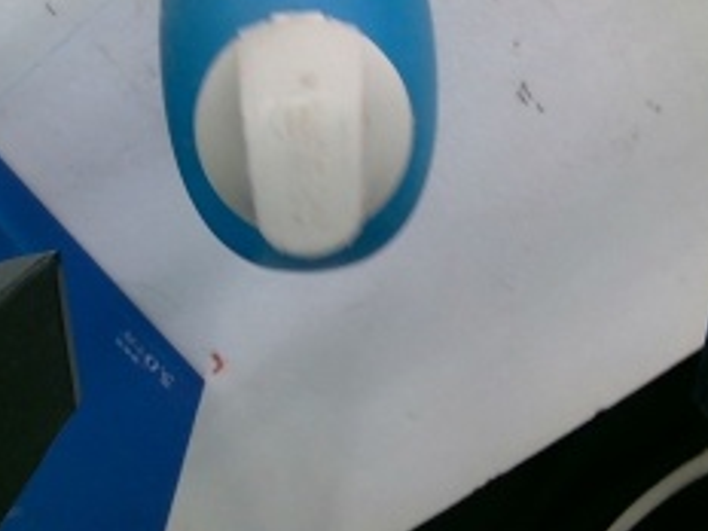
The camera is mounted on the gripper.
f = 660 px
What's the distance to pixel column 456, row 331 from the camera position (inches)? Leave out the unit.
13
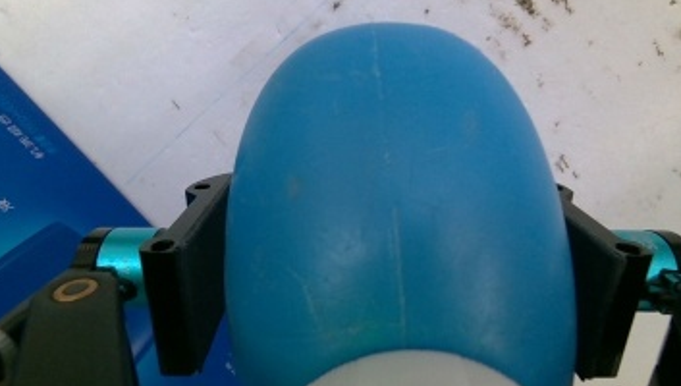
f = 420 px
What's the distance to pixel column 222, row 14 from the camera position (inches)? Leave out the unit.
8
